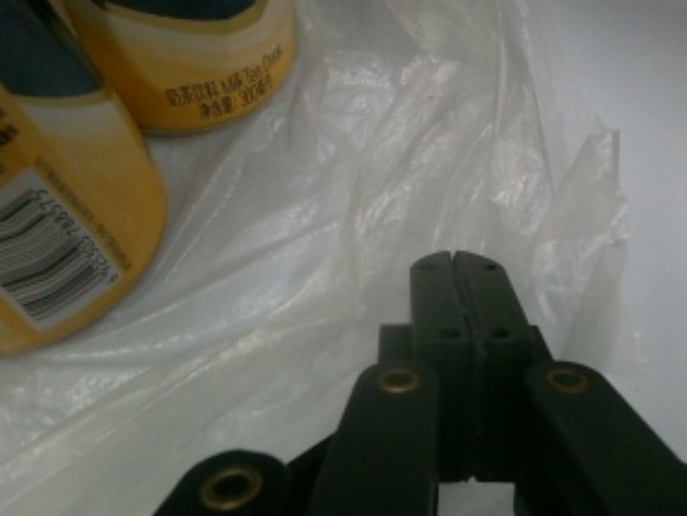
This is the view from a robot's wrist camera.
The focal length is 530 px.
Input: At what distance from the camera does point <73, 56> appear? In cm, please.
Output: 9.2 cm
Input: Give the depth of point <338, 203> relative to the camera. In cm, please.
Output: 13.2 cm
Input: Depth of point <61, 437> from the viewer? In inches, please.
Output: 4.1 in
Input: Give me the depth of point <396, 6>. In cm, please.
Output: 16.5 cm
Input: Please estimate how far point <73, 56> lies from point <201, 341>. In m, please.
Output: 0.057 m
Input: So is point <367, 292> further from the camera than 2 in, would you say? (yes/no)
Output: yes
